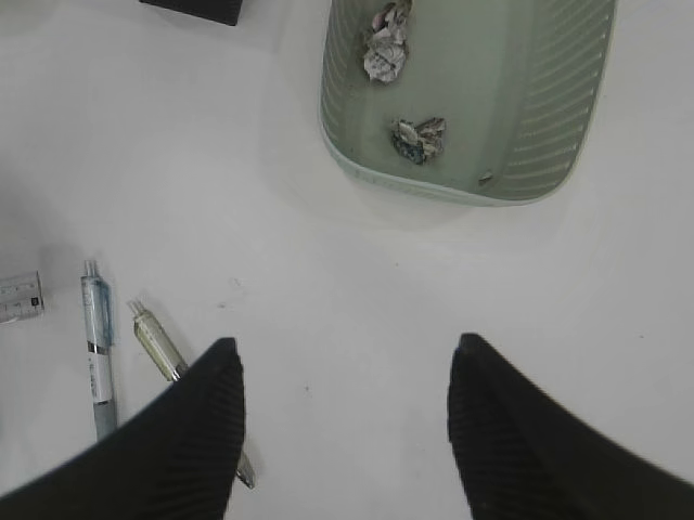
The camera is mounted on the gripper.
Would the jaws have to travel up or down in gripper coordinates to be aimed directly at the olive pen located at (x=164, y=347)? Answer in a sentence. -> To aim directly at the olive pen located at (x=164, y=347), the end effector must shift, in its own frame, down.
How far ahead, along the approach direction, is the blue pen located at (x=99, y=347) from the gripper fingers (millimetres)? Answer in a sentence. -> The forward distance from the fingertips along the tool axis to the blue pen located at (x=99, y=347) is 199 millimetres.
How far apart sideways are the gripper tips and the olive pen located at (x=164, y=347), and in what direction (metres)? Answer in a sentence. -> Measured sideways from the fingers, the position of the olive pen located at (x=164, y=347) is 0.117 metres to the left.
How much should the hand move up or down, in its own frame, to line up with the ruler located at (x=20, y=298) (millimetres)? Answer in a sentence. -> The up/down move of the end effector in its own frame that lines it up with the ruler located at (x=20, y=298) is 113 millimetres down.
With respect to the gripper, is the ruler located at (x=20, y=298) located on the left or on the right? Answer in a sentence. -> Compared with the jaws, the ruler located at (x=20, y=298) is off to the left.
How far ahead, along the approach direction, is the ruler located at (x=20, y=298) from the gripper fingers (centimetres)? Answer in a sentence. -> The approach depth from the fingertips to the ruler located at (x=20, y=298) is about 22.0 centimetres.
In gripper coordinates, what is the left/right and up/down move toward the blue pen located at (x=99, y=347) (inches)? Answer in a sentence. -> To center the blue pen located at (x=99, y=347) on the tool axis, the gripper moves 6.3 inches to the left and 5.5 inches down.
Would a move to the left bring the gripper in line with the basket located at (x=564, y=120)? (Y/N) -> N
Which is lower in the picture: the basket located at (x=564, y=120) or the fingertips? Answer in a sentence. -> In the picture, the fingertips appear lower than the basket located at (x=564, y=120).
